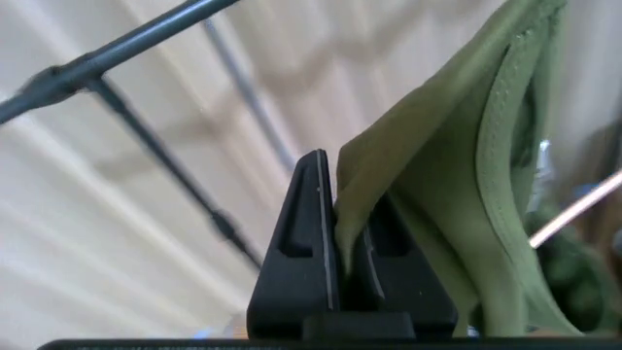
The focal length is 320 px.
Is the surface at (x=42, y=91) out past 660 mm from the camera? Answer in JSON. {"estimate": false}
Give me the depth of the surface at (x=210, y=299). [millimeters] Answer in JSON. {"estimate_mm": 1184}
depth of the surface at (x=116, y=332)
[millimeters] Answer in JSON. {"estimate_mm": 1162}
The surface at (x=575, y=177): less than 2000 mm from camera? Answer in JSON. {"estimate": true}
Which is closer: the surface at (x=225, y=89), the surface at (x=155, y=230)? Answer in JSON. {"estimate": "surface at (x=225, y=89)"}
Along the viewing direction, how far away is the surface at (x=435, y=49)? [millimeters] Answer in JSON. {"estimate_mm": 679}
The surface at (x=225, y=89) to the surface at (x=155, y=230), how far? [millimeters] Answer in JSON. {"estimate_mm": 449}
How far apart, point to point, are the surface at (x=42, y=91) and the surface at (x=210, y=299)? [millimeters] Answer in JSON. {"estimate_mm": 1017}
